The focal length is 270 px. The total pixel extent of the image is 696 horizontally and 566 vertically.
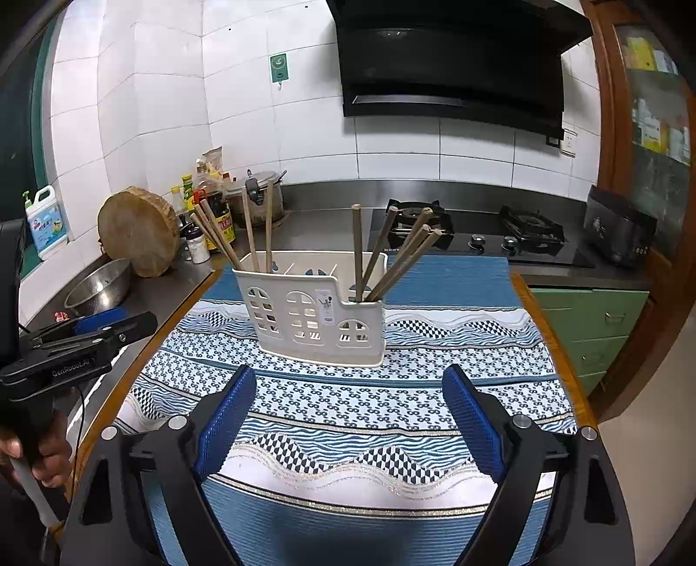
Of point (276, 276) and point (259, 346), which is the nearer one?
point (276, 276)

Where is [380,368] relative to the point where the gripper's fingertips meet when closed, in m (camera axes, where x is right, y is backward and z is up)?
(0.045, -0.231, -0.062)

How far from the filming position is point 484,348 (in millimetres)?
362

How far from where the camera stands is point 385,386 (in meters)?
0.333

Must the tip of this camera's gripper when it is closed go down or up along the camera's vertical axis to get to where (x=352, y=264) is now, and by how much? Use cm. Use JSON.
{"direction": "up", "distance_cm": 7.8}

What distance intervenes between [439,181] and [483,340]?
0.786 m

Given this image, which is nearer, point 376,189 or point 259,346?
point 259,346

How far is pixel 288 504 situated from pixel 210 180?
859 mm

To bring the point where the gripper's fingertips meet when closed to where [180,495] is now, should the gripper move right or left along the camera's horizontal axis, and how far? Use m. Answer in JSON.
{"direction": "left", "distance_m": 0.040}

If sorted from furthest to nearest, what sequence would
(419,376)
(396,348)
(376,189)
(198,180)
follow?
(376,189), (198,180), (396,348), (419,376)

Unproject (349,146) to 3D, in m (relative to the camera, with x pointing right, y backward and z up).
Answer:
(0.008, -0.943, 0.592)

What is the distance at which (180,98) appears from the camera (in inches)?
27.14

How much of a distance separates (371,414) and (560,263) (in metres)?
0.727

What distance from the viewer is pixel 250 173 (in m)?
0.941

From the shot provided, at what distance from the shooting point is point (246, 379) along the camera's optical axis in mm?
97

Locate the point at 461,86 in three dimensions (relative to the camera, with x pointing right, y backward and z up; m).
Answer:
(0.411, -0.675, 0.753)

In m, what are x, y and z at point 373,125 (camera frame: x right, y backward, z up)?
(0.103, -0.880, 0.658)

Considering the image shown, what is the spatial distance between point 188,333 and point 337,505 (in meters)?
0.402

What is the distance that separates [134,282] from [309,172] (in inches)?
31.61

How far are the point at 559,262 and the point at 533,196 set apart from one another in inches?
17.66

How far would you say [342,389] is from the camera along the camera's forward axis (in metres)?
0.338

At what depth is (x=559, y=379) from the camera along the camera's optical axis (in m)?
0.284

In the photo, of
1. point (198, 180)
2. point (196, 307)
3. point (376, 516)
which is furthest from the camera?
point (198, 180)

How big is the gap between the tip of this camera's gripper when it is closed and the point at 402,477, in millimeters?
191

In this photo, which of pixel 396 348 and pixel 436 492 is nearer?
pixel 436 492

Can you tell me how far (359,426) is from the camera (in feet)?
0.954

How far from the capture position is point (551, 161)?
796 mm
